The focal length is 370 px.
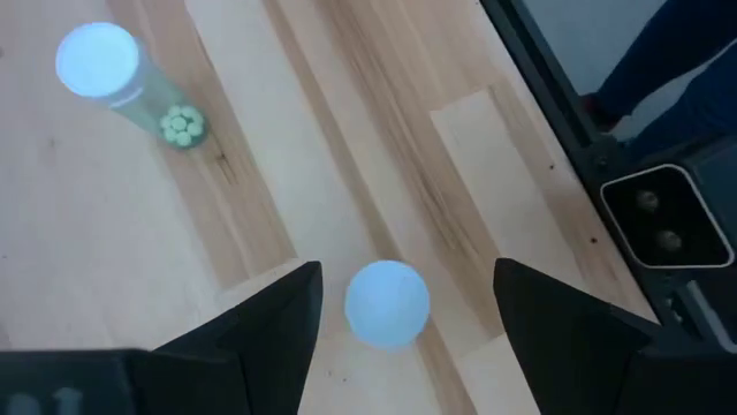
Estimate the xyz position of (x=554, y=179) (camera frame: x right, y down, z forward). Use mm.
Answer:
(92, -16, 186)

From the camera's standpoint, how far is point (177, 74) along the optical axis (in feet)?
0.612

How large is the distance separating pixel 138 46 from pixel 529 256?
18.2 centimetres

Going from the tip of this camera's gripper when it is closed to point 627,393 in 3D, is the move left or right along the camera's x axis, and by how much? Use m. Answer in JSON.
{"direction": "right", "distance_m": 0.029}

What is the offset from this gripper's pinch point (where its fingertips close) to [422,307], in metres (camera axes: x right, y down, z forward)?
(0.005, 0.010, 0.002)

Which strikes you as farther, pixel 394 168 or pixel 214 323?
pixel 394 168

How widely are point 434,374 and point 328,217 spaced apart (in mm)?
88

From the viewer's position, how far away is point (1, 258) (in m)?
0.170

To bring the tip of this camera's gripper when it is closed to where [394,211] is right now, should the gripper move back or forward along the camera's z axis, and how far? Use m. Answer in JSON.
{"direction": "forward", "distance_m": 0.071}

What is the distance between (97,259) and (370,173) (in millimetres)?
134

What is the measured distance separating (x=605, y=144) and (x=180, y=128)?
209 millimetres

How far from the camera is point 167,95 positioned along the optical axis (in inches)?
5.89

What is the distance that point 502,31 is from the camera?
0.646ft

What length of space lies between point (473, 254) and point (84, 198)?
0.187 m

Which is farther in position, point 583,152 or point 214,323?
point 583,152

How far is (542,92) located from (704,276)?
110 mm

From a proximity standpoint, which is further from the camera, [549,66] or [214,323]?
[549,66]

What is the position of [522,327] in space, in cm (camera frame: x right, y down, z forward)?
(3.6, 2.8, 8.9)

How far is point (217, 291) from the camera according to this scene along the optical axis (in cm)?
17.2

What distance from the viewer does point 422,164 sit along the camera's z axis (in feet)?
0.607

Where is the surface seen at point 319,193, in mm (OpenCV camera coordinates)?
(-25, -9, 181)

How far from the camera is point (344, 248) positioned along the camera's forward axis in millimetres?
177

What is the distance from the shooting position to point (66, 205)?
174 mm

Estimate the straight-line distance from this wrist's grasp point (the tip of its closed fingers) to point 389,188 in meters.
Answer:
0.079

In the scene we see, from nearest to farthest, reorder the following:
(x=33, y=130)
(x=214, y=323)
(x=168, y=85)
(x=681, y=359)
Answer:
(x=681, y=359) < (x=214, y=323) < (x=168, y=85) < (x=33, y=130)

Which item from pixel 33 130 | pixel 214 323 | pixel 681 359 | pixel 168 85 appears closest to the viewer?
pixel 681 359

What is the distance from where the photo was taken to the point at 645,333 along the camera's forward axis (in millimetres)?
61
